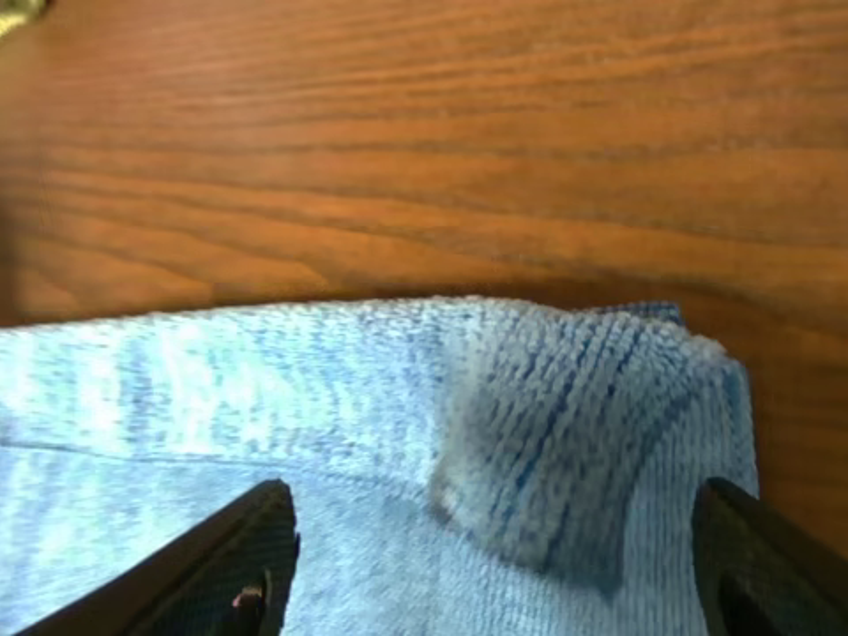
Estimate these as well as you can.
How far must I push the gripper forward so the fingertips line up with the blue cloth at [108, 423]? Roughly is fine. Approx. 85 millimetres
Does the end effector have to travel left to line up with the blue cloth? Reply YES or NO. YES
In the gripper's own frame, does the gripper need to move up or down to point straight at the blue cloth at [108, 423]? Down
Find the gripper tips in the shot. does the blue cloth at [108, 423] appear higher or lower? Higher
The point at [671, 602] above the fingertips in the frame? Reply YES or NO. NO
